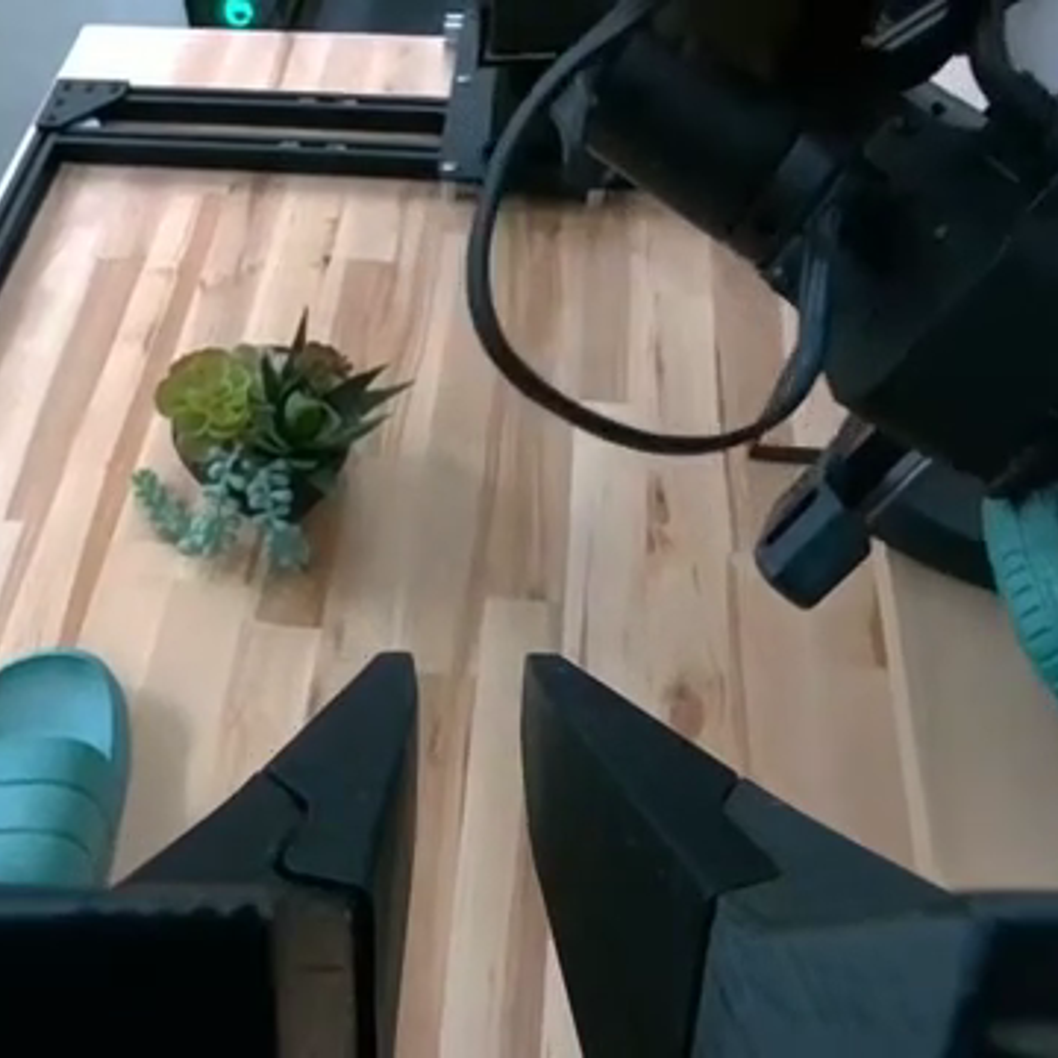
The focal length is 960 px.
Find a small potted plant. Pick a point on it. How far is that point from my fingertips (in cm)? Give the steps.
Where the fingertips would meet: pixel (485, 703), depth ≈ 11.0 cm
Small potted plant: pixel (274, 442), depth ≈ 50.5 cm
Ahead = object depth - fingertip depth = 50.5 - 11.0 = 39.5 cm
Right of the fingertips ≈ -7.5 cm
Down from the fingertips ≈ -6.9 cm
Total distance = sqrt(ahead^2 + right^2 + down^2) = sqrt(39.5^2 + (-7.5)^2 + (-6.9)^2) = 40.8 cm
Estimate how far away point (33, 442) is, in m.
0.612
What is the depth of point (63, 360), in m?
0.648
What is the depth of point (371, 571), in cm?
55.2
